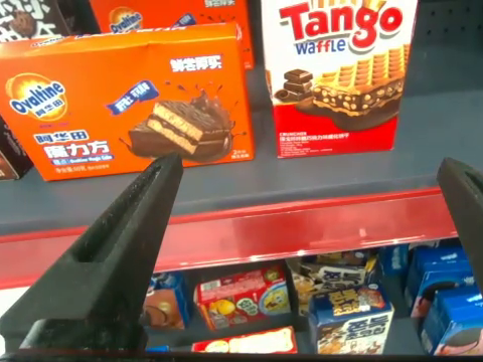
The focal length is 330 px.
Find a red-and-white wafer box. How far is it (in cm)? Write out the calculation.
Pixel: (339, 75)
Opposite edges: (267, 78), (405, 78)
Apparent span = 405 − 267 = 138 px
True span ≈ 10.0 cm
Distance from the camera = focal length × true span / apparent span = 330 × 10.0 / 138 = 23.9 cm
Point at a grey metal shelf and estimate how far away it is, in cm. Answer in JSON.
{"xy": [364, 226], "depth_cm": 25.0}
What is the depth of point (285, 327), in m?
0.533
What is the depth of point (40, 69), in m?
0.218
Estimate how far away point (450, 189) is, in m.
0.118
